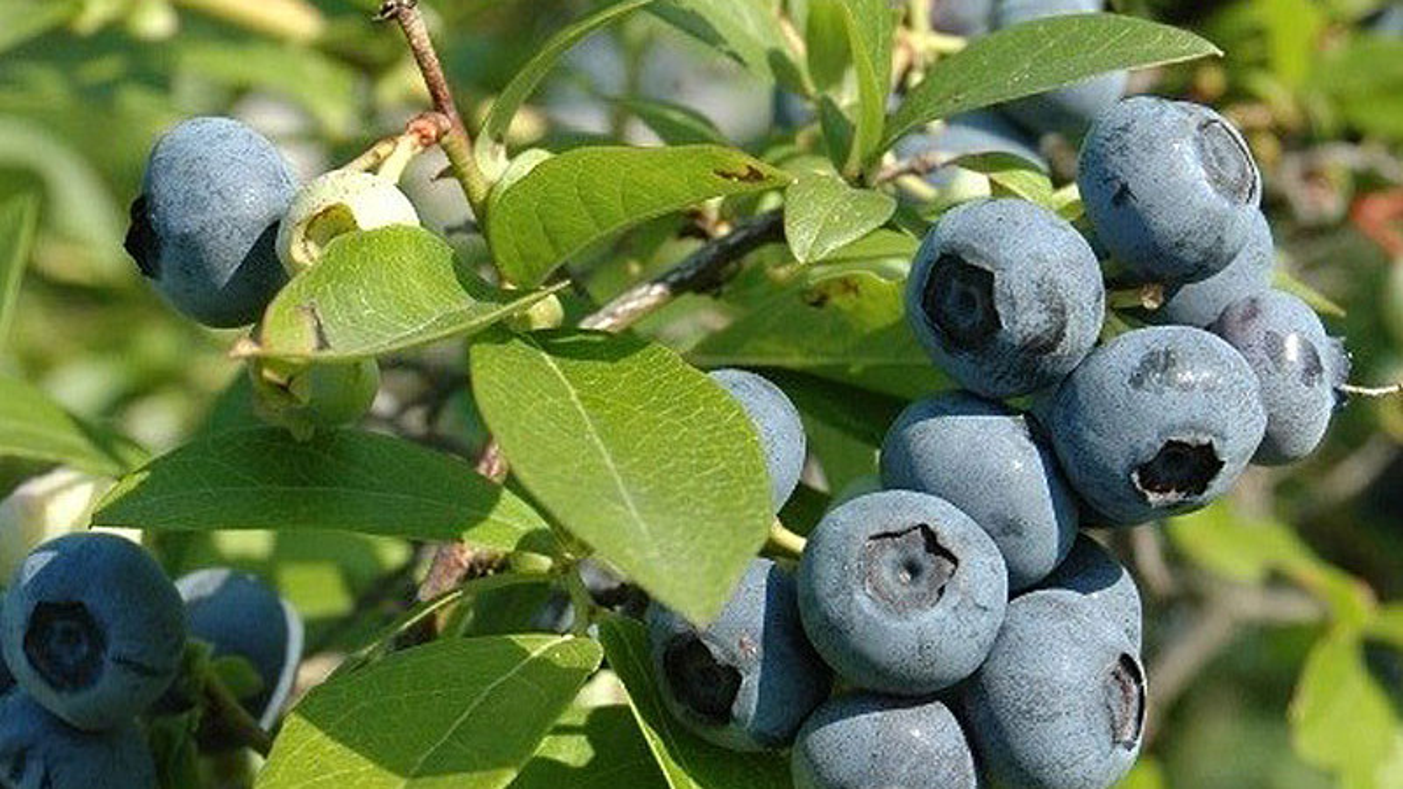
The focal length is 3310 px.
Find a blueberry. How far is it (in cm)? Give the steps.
Position in the image: (1158, 423)
Endpoints: (1065, 470), (1253, 374)
Size in pixels = √((1253 − 1065)² + (470 − 374)²) = 211 px
Real size ≈ 1.5 cm
Depth = focal length × real size ÷ size in pixels = 3310 × 1.5 ÷ 211 = 23.5 cm
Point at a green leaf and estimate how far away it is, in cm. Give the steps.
Position in the image: (318, 491)
Endpoints: (121, 481), (539, 516)
Size in pixels = √((539 − 121)² + (516 − 481)²) = 419 px
Real size ≈ 3.1 cm
Depth = focal length × real size ÷ size in pixels = 3310 × 3.1 ÷ 419 = 24.5 cm
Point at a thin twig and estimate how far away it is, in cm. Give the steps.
Position in the image: (619, 319)
Endpoints: (420, 597), (774, 211)
Size in pixels = √((774 − 420)² + (597 − 211)²) = 524 px
Real size ≈ 4.2 cm
Depth = focal length × real size ÷ size in pixels = 3310 × 4.2 ÷ 524 = 26.5 cm
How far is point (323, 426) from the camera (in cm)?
24.3
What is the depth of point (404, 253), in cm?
23.2
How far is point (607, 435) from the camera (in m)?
0.226
